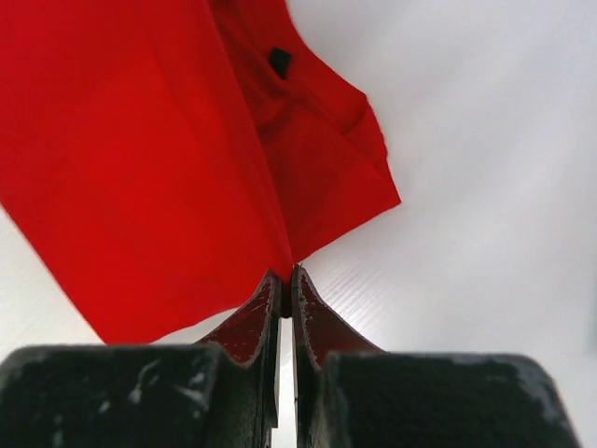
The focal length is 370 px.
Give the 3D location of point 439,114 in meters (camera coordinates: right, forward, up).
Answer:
(0.101, 0.260, 0.080)

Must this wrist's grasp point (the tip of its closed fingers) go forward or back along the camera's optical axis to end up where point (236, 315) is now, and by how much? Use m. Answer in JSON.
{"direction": "back", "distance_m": 0.054}

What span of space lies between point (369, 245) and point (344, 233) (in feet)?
0.066

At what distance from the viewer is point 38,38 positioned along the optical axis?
0.233 meters

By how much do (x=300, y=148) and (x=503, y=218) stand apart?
0.507 ft

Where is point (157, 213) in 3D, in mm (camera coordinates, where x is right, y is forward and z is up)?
(-97, 250, 9)

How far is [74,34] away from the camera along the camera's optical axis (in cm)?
23.4

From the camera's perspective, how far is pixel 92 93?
242mm

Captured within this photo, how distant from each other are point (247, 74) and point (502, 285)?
23.6 cm

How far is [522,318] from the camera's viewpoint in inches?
10.44

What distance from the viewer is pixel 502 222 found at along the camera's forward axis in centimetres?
26.2

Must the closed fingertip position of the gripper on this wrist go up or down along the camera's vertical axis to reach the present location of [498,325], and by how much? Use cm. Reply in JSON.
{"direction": "down", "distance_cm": 5.2}

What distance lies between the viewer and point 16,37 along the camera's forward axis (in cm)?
23.1

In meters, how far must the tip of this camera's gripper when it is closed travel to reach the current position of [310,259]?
0.114

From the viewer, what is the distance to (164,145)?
24.7 cm

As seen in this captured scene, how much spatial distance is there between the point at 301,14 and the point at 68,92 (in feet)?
0.551

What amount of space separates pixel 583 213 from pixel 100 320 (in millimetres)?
354

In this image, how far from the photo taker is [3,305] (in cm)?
26.3

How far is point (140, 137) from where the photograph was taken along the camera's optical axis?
0.808 feet

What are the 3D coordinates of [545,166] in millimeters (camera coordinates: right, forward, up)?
(178, 261, 44)

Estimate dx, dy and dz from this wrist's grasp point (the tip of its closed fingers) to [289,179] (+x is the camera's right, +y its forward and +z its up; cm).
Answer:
(-0.2, 10.8, 5.3)

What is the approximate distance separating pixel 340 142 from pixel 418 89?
0.068m
